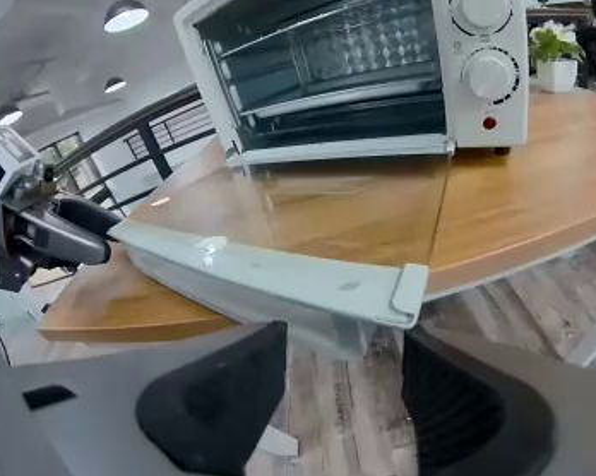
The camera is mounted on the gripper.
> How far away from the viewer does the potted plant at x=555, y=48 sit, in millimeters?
approx. 261 mm
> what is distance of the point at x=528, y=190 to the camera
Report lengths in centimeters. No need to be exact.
approx. 17 cm
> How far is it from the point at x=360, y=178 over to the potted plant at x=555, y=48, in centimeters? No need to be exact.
approx. 51 cm
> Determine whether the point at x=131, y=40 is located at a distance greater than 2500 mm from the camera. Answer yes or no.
yes
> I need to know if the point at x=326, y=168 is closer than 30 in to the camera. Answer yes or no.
yes
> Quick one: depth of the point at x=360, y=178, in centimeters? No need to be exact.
approx. 28 cm
